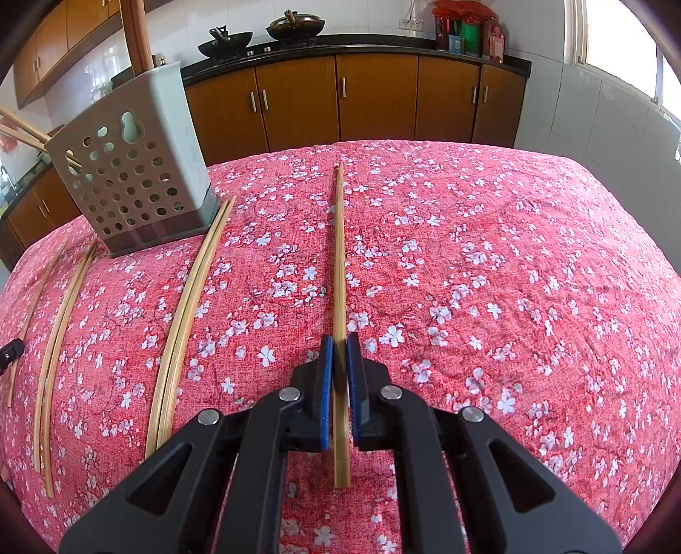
Distance (the surface at 153,145, the surface at 396,251):
19.1 cm.
the surface at 169,252 depth from viewpoint:
18.7 cm.
depth at the surface at 310,491:
8.4 cm.
farther-by the surface at 416,73 vs the surface at 396,251:
81.7 cm.
the surface at 164,129 distance from viewpoint:
12.8 cm.
camera-to-surface at 208,336 distance:
13.7 cm.
distance from camera to the surface at 153,145:
13.2 cm.
distance the surface at 164,129 to the surface at 169,252:
10.3 cm.
